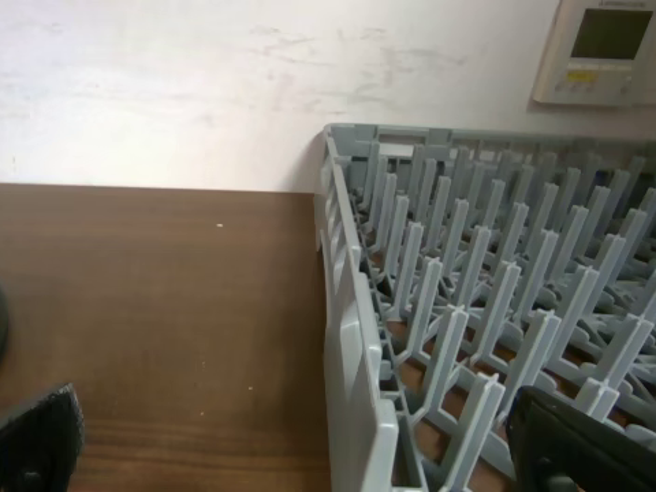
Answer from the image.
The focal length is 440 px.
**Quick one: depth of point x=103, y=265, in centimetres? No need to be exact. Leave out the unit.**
43

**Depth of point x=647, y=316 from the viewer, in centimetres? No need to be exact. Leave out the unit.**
33

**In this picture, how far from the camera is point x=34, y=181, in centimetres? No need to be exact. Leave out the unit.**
58

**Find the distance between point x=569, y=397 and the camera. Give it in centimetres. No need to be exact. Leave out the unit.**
33

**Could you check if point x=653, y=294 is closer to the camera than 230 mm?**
no

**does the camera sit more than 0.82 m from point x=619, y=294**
no

